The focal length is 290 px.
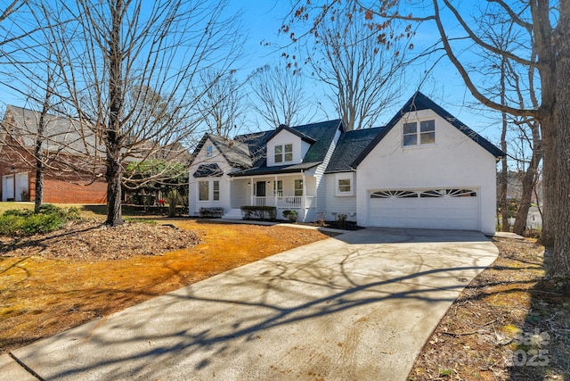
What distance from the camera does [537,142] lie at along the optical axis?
13.8m

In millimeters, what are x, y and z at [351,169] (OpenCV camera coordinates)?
(3715, -1197, 16281)

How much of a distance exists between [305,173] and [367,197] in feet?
11.8

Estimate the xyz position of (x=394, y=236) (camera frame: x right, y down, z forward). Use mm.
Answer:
(4001, 1685, 10578)

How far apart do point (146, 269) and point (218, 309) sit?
2.66m

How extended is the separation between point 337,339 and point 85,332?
2.80 meters

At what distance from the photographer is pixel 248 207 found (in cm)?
1772

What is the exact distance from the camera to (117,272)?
554cm

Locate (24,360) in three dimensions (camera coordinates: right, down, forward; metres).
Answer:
(-2.43, 1.59, 2.71)

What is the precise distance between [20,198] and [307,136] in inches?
869

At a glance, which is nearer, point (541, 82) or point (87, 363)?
point (87, 363)

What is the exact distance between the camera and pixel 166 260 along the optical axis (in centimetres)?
650

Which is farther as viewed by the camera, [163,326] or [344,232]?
[344,232]

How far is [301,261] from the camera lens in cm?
666

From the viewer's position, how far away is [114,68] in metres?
6.93

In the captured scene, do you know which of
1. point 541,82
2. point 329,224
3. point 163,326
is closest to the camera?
point 163,326

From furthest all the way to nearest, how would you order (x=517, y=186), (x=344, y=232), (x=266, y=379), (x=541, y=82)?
1. (x=517, y=186)
2. (x=344, y=232)
3. (x=541, y=82)
4. (x=266, y=379)

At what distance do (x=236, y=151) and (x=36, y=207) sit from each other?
39.4ft

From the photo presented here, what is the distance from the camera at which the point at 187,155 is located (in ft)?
32.9

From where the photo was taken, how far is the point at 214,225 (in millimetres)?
13828

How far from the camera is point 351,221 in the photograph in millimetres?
15945

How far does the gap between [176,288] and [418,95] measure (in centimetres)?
1352

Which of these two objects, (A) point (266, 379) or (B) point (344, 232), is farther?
(B) point (344, 232)
